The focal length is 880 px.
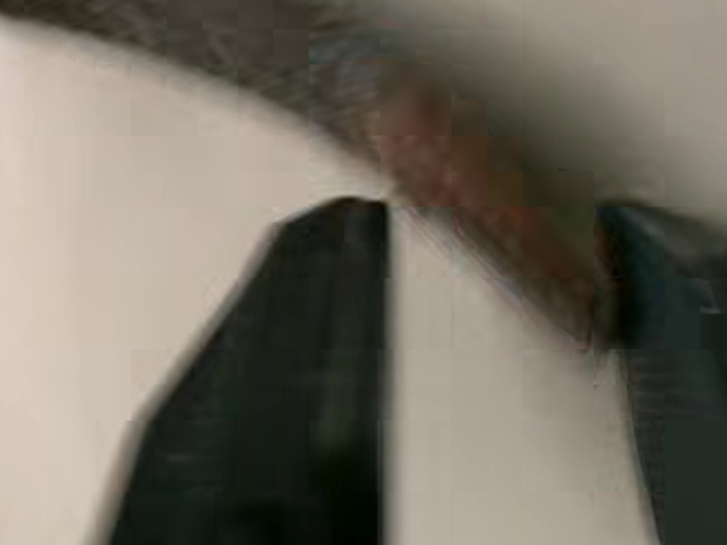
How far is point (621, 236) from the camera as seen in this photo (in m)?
0.082

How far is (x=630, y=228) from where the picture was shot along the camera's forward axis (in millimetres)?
80

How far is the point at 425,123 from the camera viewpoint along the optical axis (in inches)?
3.38

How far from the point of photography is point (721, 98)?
86 millimetres

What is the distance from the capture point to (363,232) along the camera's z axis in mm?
79

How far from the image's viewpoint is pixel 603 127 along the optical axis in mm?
96

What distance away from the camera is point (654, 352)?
0.079 metres

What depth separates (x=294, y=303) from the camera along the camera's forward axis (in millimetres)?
73
